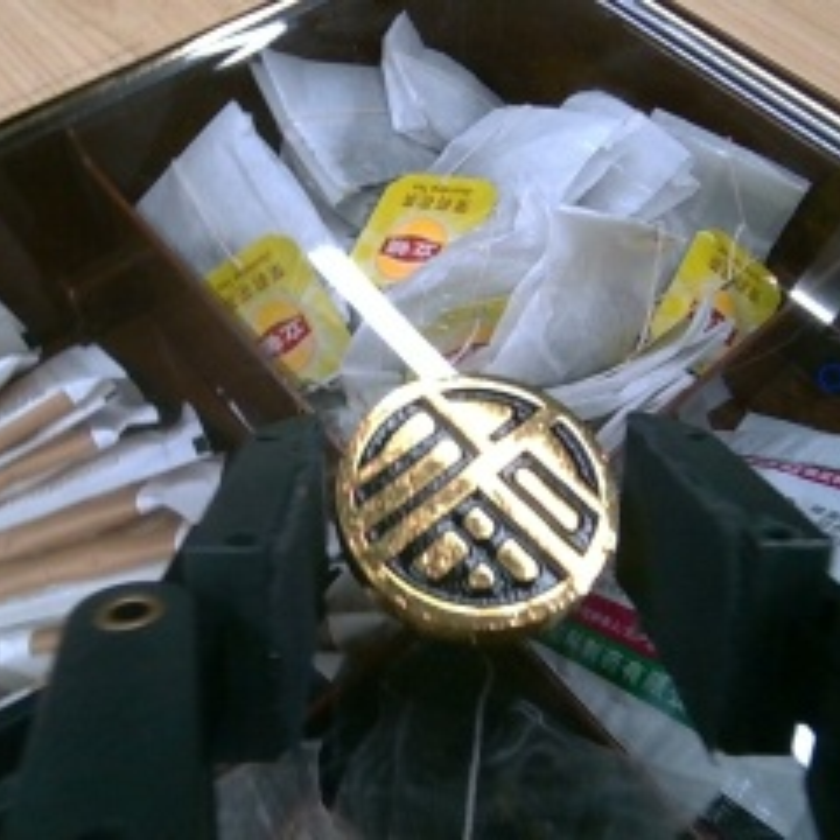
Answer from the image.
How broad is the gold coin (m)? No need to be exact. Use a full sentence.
The gold coin measures 0.03m across.
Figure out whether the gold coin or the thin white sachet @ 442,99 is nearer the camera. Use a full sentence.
The thin white sachet @ 442,99 and the gold coin differ in depth, and the closer of them is the gold coin.
